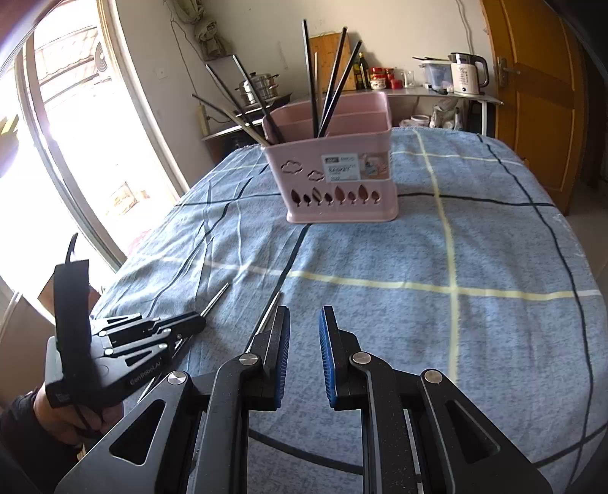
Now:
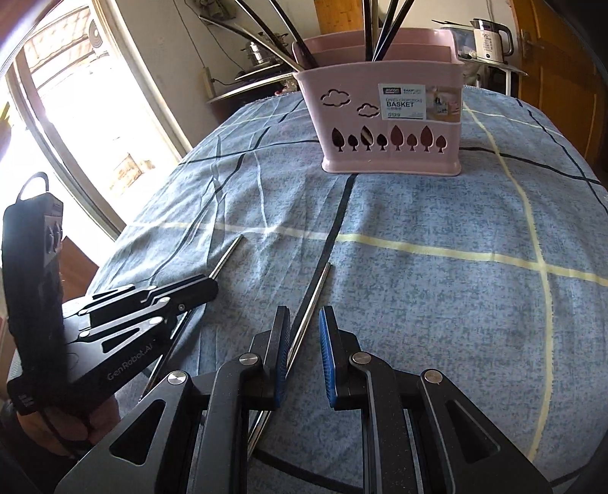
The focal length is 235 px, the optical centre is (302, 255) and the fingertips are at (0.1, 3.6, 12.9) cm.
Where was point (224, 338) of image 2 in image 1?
[207, 352]
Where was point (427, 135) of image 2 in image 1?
[363, 191]
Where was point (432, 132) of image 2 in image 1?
[366, 189]
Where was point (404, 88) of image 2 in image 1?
[341, 157]
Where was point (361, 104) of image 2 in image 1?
[310, 171]
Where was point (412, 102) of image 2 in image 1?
[348, 167]
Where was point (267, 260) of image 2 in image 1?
[239, 289]
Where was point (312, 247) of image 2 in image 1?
[270, 280]
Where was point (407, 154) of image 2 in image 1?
[349, 206]
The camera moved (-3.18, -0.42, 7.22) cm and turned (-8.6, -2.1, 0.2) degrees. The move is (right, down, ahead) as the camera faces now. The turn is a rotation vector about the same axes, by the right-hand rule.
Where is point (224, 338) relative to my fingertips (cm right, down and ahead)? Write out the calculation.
In image 1: (207, 352)
Lens distortion: too large to triangulate
Depth by eye: about 14.9 cm
Right of the camera: about -5.4 cm
Down from the camera: about 5.7 cm
Offset = (right, down, depth) - fingertips = (-5.4, 5.7, 14.9) - (0.1, 3.6, 12.9) = (-5.5, 2.1, 2.0) cm
If I closed now, would that point be between the fingertips? no
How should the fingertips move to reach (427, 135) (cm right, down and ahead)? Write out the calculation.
In image 1: (363, 191)
Lens distortion: too large to triangulate
Depth by eye: about 16.4 cm
Right of the camera: about 10.9 cm
Down from the camera: about -10.5 cm
Offset = (right, down, depth) - fingertips = (10.9, -10.5, 16.4) - (0.1, 3.6, 12.9) = (10.8, -14.1, 3.5) cm
If I closed now, would that point be between the fingertips? no
